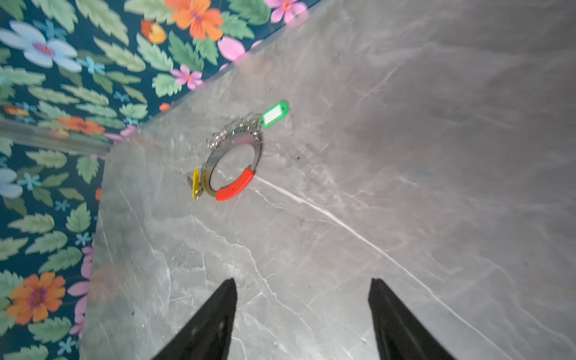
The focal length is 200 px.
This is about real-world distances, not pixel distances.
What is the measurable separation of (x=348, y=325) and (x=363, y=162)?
0.152 metres

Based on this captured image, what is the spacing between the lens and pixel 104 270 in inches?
19.34

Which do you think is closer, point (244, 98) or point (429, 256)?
point (429, 256)

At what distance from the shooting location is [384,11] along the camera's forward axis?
0.231 m

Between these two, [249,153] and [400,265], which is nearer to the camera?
[400,265]

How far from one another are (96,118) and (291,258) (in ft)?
2.042

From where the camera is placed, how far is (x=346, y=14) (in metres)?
0.256

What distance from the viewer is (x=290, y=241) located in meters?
0.244

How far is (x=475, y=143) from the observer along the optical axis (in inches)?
6.72

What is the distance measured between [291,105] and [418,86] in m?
0.150

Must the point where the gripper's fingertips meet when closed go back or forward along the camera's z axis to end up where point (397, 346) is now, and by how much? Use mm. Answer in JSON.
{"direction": "back", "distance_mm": 24}

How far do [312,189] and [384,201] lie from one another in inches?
3.15

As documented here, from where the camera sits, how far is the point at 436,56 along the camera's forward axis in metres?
0.196

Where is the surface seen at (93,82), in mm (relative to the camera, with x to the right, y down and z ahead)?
(-426, -173, 410)

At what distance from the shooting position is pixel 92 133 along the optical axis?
57.5cm

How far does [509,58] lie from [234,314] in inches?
10.43

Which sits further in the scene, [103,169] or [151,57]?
[103,169]

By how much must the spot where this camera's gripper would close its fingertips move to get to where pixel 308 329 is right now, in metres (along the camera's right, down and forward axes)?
(0.008, 0.106, 0.122)

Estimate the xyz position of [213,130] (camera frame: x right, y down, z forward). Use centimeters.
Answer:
(-15.7, -7.2, 35.7)

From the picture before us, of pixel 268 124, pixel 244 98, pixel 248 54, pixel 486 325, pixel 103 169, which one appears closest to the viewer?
pixel 486 325

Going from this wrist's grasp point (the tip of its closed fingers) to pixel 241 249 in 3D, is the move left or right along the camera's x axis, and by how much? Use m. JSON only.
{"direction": "left", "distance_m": 0.083}

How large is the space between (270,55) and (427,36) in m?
0.211

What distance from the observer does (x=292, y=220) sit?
0.247m

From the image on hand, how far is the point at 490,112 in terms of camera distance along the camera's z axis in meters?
0.169

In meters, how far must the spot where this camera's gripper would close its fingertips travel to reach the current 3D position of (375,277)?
0.128

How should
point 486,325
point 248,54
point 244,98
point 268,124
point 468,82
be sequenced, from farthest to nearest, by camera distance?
point 248,54 → point 244,98 → point 268,124 → point 468,82 → point 486,325

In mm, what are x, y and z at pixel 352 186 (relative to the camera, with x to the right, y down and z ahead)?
(54, 13, 217)
